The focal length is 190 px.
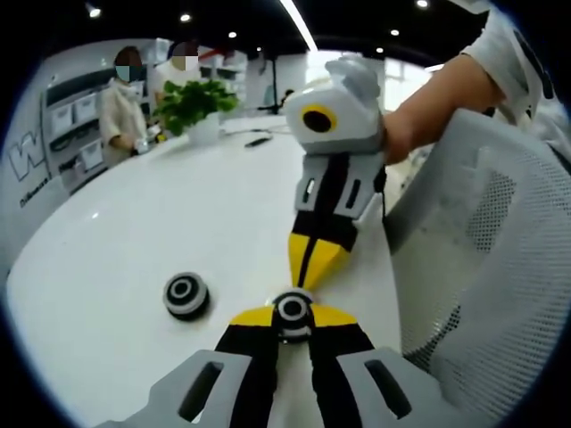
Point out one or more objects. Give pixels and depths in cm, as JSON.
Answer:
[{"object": "wheel", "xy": [293, 308], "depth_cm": 12.2}]

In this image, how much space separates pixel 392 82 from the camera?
3.47 meters

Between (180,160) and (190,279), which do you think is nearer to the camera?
(190,279)

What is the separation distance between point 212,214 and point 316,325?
0.22 m

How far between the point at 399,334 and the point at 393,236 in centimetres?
14.4

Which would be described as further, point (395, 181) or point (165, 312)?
point (395, 181)

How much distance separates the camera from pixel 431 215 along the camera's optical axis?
0.567 feet

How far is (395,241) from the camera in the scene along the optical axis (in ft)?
0.73

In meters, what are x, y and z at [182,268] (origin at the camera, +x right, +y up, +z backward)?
(-0.112, -0.052, -0.171)

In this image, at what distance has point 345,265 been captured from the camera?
17.7 centimetres

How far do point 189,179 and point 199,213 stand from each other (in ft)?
0.54

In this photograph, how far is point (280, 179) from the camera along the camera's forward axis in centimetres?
34.1

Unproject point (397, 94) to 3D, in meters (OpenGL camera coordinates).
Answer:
(2.833, 3.297, -3.595)

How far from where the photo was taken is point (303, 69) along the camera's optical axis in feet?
12.56

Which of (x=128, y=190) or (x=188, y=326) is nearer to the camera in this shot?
(x=188, y=326)

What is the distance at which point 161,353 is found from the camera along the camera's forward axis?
0.10 metres

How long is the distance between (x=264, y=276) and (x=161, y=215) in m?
0.21

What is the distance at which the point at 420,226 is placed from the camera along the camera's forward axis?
18.7cm
